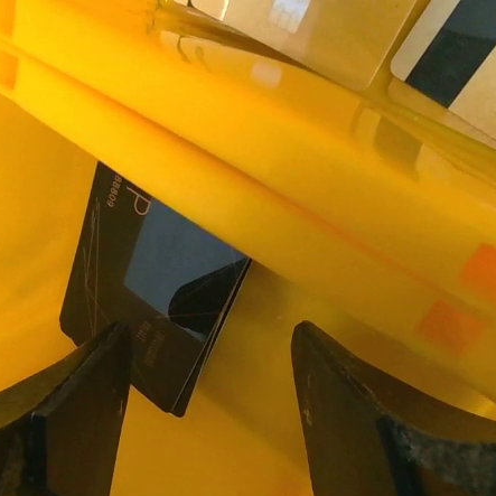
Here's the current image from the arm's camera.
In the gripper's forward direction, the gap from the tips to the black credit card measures 0.8 inches.
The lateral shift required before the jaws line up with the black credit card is 0.7 inches to the left.
